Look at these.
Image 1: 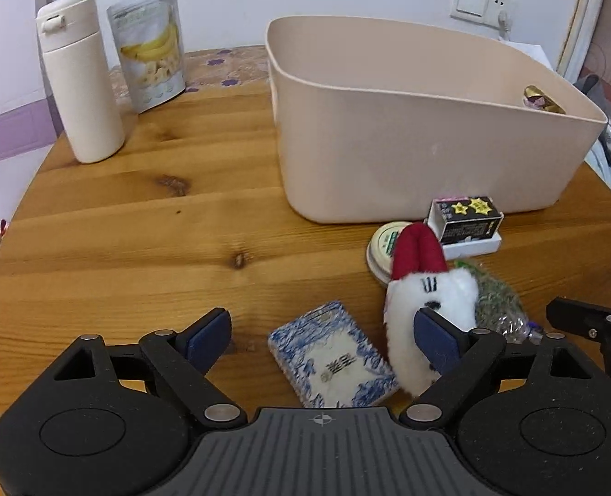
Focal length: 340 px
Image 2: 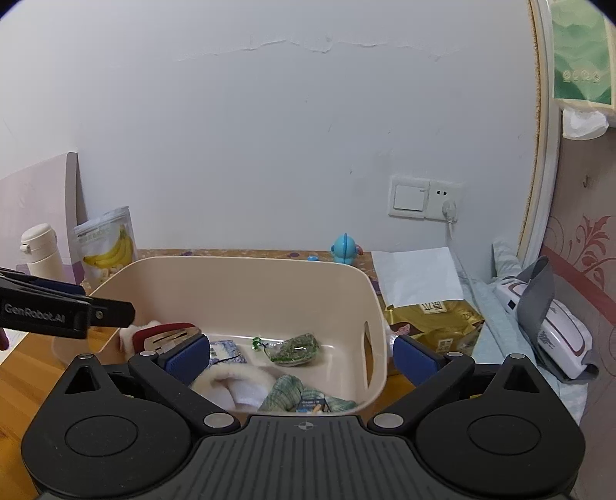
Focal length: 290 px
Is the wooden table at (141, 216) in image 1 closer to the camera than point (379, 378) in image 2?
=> No
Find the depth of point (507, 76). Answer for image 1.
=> 31.5 centimetres
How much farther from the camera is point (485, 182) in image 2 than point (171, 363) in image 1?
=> 46.0 centimetres
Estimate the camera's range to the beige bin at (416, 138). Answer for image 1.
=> 18.2 centimetres
